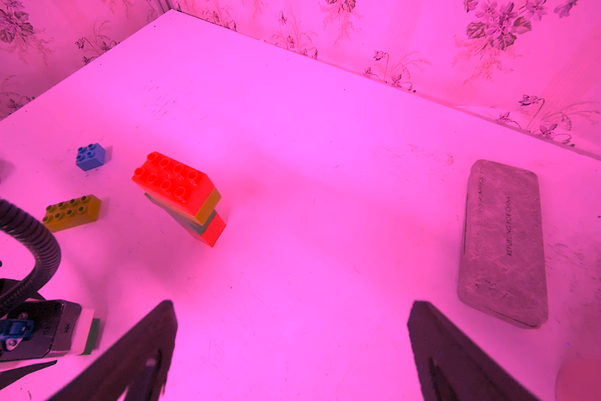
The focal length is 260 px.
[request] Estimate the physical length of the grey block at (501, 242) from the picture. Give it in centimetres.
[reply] 16.3 cm
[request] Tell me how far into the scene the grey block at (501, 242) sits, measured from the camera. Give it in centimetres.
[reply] 26.6 cm
